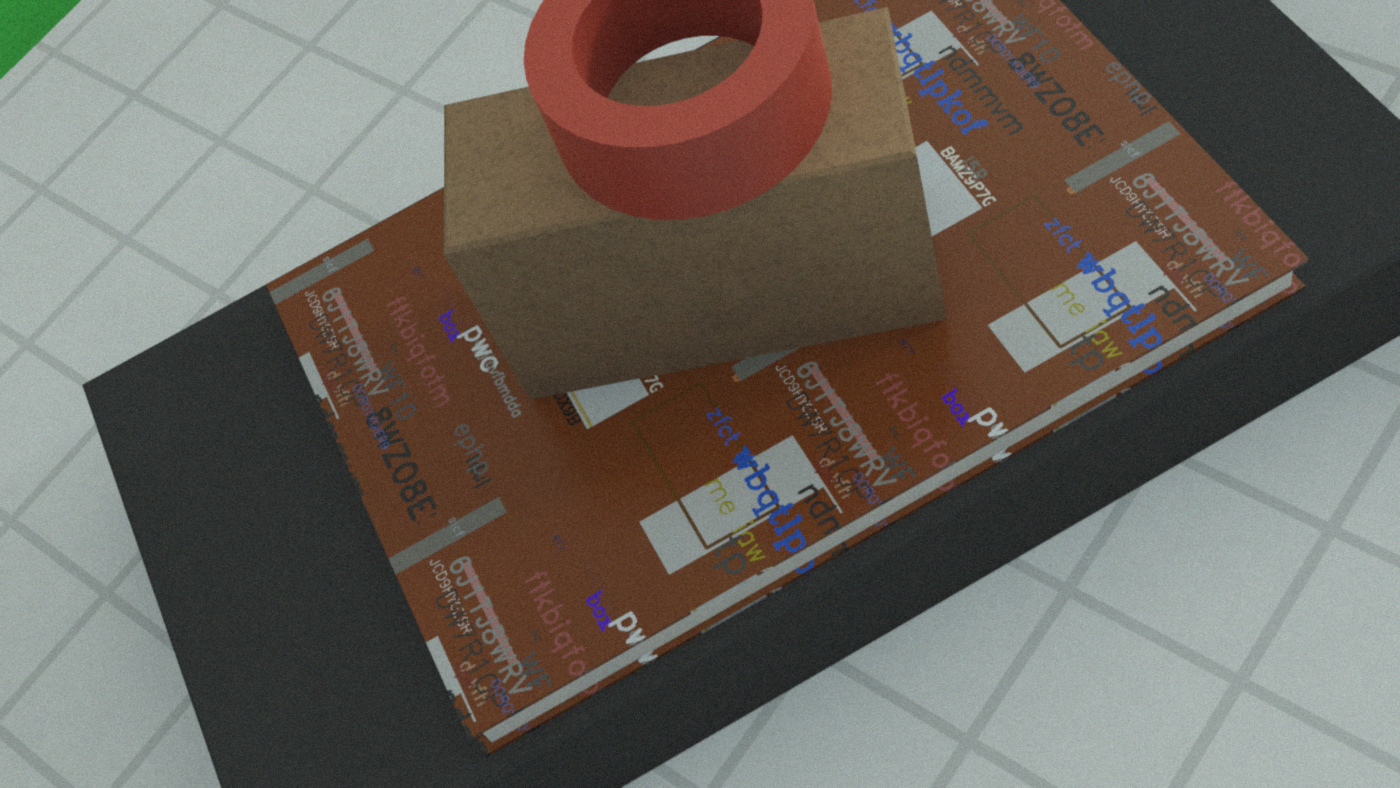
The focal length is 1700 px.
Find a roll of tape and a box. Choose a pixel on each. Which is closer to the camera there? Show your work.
Roll of tape: at (694, 135), depth ≈ 26.4 cm
Box: at (699, 275), depth ≈ 30.0 cm
Comparison: 26.4 < 30.0
Closer to the camera: roll of tape
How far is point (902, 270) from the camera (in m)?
0.304
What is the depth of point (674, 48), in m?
0.428
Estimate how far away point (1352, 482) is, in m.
0.329
